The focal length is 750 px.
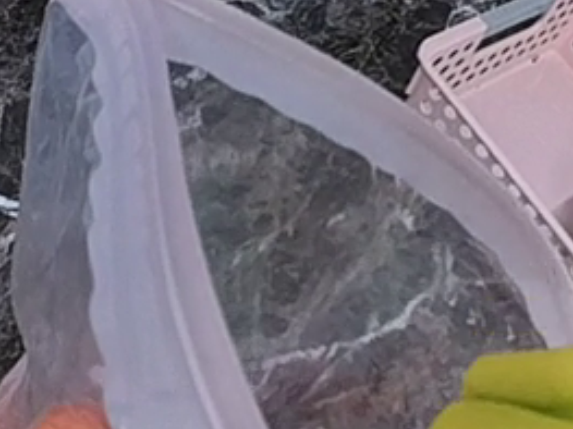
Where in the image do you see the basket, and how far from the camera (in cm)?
(550,107), 54.1 cm

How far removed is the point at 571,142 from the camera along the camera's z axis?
0.529 metres

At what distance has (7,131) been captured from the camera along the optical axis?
0.429 meters

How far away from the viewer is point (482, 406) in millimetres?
115

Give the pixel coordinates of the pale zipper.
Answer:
[147, 271]

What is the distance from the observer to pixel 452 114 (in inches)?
16.67

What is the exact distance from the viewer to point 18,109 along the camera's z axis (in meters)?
0.437

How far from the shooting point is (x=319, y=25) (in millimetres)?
525

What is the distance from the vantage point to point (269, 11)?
1.700 feet

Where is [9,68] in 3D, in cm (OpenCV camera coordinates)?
(-17.7, -8.9, 44.8)

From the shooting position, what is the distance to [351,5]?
1.778 ft
